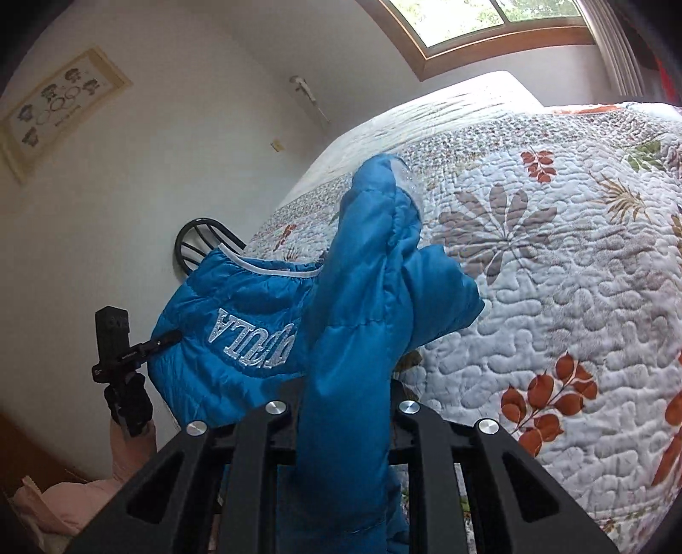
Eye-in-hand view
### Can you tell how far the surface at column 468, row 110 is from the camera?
approx. 52.8 centimetres

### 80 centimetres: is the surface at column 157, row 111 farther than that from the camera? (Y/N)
Y

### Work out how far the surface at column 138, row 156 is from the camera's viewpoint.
approx. 98.5 centimetres

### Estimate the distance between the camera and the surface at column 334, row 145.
approx. 116.5 centimetres

